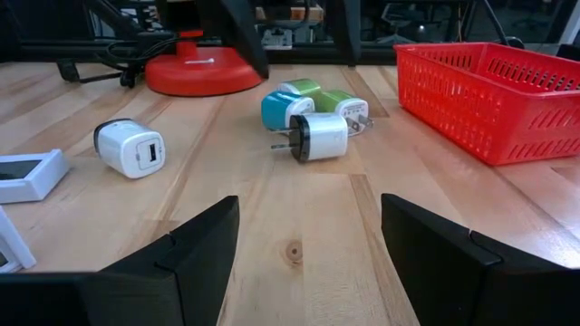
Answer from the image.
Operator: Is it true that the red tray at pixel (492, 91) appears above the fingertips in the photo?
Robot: Yes.
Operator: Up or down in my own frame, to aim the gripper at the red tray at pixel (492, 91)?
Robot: In gripper coordinates, the vertical direction toward the red tray at pixel (492, 91) is up.
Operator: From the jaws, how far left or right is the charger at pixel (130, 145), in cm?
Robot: The TCP must translate sideways to align with the charger at pixel (130, 145), by 10.6cm to the left.
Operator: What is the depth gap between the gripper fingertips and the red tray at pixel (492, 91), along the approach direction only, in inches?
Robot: To be level with the red tray at pixel (492, 91), the gripper must still advance 3.6in.
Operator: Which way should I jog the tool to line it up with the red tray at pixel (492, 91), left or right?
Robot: The red tray at pixel (492, 91) is positioned to the gripper's right.
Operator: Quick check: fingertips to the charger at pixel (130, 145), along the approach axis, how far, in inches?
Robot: The approach-axis offset between the TCP and the charger at pixel (130, 145) is 2.8in.
